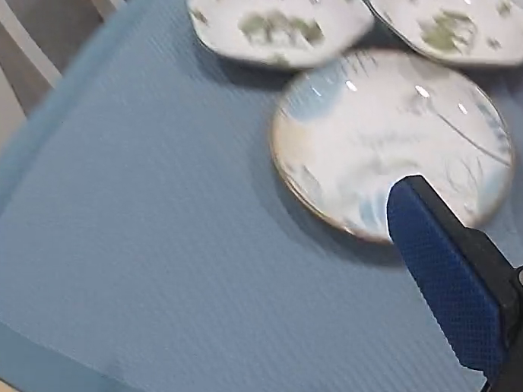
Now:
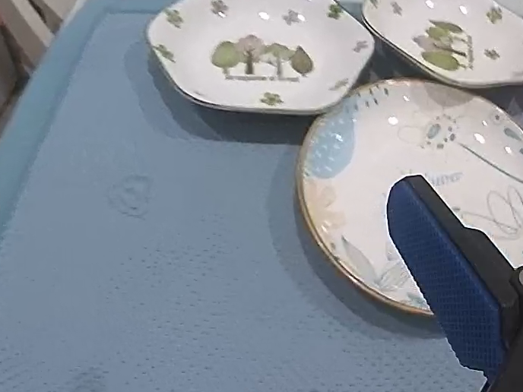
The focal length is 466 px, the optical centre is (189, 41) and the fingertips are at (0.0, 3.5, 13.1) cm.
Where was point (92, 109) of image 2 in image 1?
[138, 58]
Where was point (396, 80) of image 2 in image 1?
[385, 52]
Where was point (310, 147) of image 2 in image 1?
[292, 94]
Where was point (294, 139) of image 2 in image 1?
[281, 87]
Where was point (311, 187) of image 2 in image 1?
[286, 124]
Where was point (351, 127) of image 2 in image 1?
[337, 87]
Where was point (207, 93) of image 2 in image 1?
[228, 50]
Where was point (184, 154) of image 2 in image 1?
[201, 97]
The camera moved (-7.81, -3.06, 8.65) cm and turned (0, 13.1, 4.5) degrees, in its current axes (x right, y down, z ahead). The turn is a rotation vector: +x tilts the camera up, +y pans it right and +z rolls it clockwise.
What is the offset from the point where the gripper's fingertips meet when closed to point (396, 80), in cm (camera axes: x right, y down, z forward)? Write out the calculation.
Match in image 1: (385, 52)
Lens distortion: noticeable, but triangulation still works here
Corrected for the turn = (385, 52) rotated by (0, -13.1, -4.5) degrees = (269, 41)
Shift in x = 269 − 396 = -127 px
Pixels from centre = 269 − 189 = 80 px
Depth = (focal length × move right − pixels from centre × move ahead) ÷ shift = (466 × (-7.81) − 80 × 8.65) ÷ (-127) = (-3639.46 − 692) ÷ (-127) = -4331.46 ÷ (-127) = 34.1 cm
Right of the camera ≈ 16.4 cm
Down from the camera ≈ 3.1 cm
From the fingertips = (right, down, depth) − fingertips = (16.4, 3.1, 34.1) − (0.0, 3.5, 13.1) = (16.4, -0.4, 21.0) cm
Between the fingers? no
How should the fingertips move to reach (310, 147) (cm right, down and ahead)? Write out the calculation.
Match in image 1: (292, 94)
Lens distortion: small
Corrected for the turn = (292, 94) rotated by (0, -13.1, -4.5) degrees = (188, 89)
Shift in x = 188 − 310 = -122 px
Pixels from centre = 188 − 189 = -1 px
Depth = (focal length × move right − pixels from centre × move ahead) ÷ shift = (466 × (-7.81) − (-1) × 8.65) ÷ (-122) = (-3639.46 − (-8.65)) ÷ (-122) = -3630.81 ÷ (-122) = 29.8 cm
Right of the camera ≈ 8.1 cm
Down from the camera ≈ 7.1 cm
From the fingertips = (right, down, depth) − fingertips = (8.1, 7.1, 29.8) − (0.0, 3.5, 13.1) = (8.1, 3.6, 16.7) cm
Between the fingers? no
